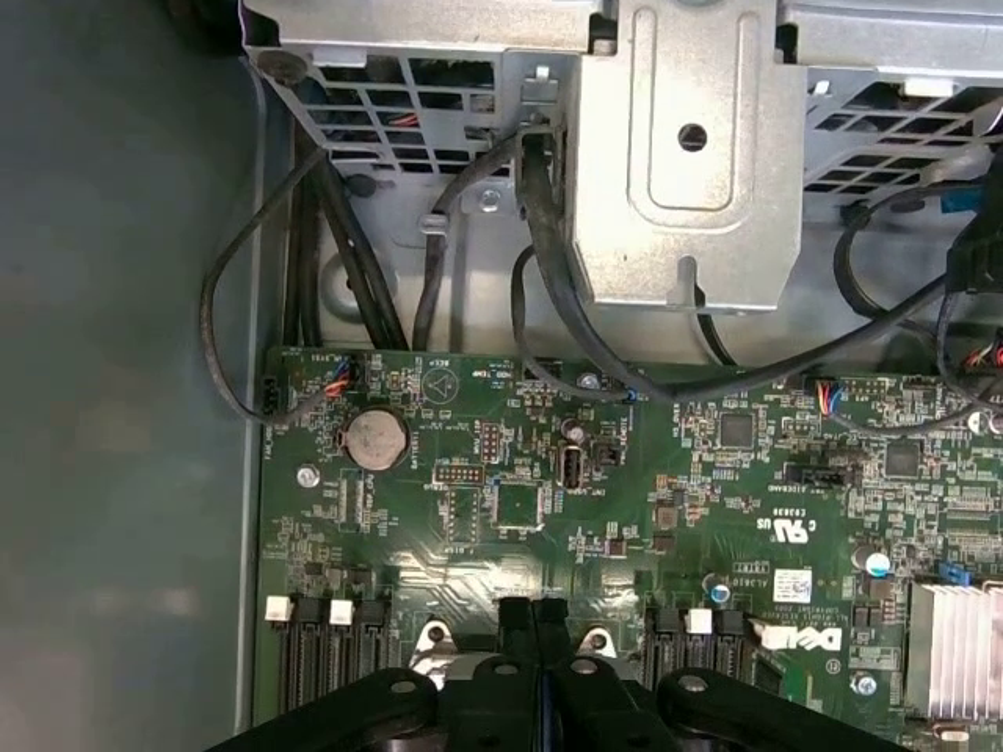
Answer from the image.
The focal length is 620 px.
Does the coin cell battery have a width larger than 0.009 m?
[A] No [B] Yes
B
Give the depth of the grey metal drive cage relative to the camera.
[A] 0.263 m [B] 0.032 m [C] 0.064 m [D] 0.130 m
D
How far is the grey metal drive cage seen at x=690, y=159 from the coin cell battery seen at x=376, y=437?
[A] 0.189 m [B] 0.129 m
B
